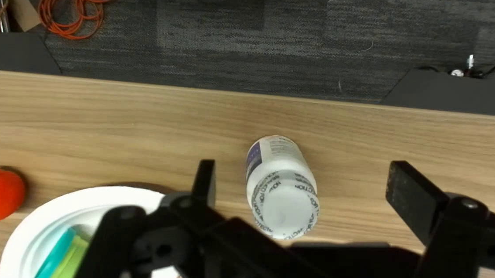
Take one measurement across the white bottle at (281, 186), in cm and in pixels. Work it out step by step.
Actual size ≈ 4.4 cm
Edges: (246, 192), (315, 182)
Size in pixels = √((315 - 246)² + (192 - 182)²) = 70 px
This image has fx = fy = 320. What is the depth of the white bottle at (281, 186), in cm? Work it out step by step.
Depth = focal length × actual size / size in pixels = 320 × 4.4 / 70 = 20.1 cm
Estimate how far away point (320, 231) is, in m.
0.29
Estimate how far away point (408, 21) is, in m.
1.34
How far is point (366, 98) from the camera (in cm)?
145.0
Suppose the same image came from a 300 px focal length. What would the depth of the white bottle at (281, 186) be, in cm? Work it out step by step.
Depth = focal length × actual size / size in pixels = 300 × 4.4 / 70 = 18.9 cm
